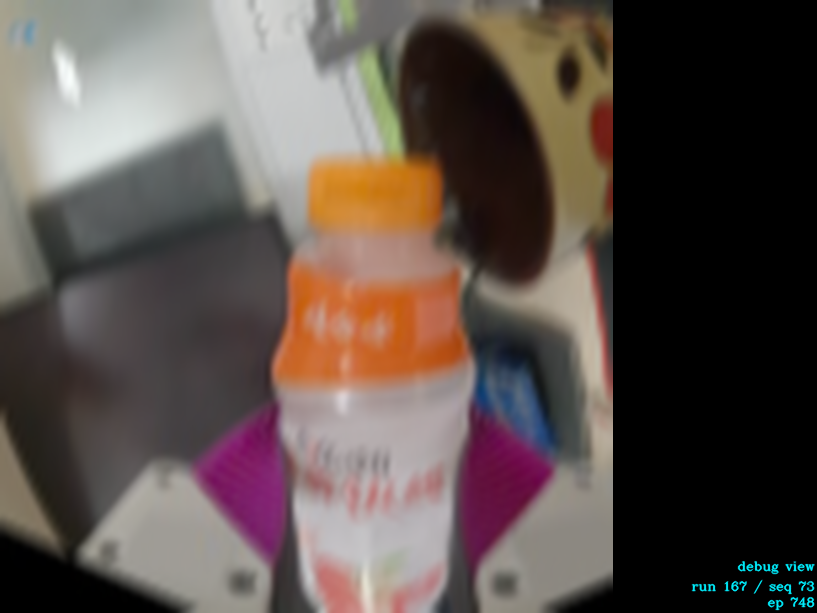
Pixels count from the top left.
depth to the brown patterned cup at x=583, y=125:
9 centimeters.
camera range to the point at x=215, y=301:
38 centimeters.
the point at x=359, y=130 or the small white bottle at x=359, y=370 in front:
The small white bottle at x=359, y=370.
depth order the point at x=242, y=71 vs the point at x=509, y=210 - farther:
The point at x=242, y=71.
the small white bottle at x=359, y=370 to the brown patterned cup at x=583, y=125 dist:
8 centimeters.
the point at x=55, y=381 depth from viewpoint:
37 centimeters.
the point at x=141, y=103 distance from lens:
40 centimeters.
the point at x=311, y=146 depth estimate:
41 centimeters.
